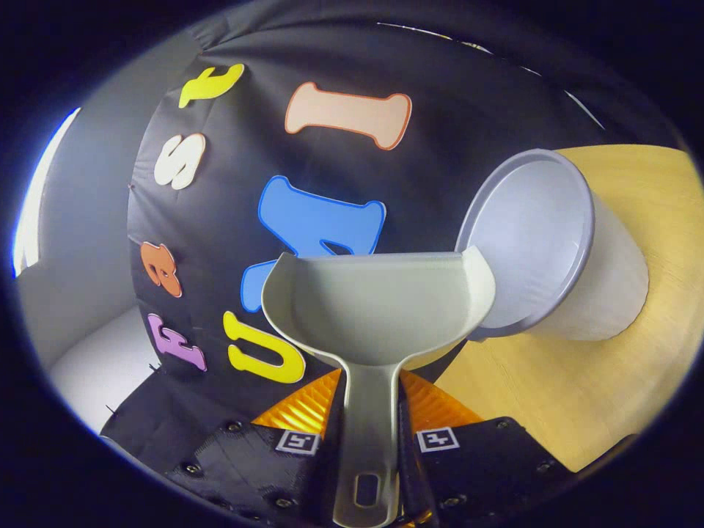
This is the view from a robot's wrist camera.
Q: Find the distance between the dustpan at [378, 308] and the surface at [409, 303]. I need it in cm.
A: roughly 2.6 cm
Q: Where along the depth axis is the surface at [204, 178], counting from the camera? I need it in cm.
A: Estimated at 53.1 cm.
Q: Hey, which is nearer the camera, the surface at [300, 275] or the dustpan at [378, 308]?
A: It looks like the dustpan at [378, 308] is nearer.
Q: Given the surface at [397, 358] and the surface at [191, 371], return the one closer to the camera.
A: Should be the surface at [397, 358].
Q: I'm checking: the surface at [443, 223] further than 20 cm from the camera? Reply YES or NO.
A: YES
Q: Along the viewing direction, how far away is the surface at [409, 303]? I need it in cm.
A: Maybe 18.1 cm.
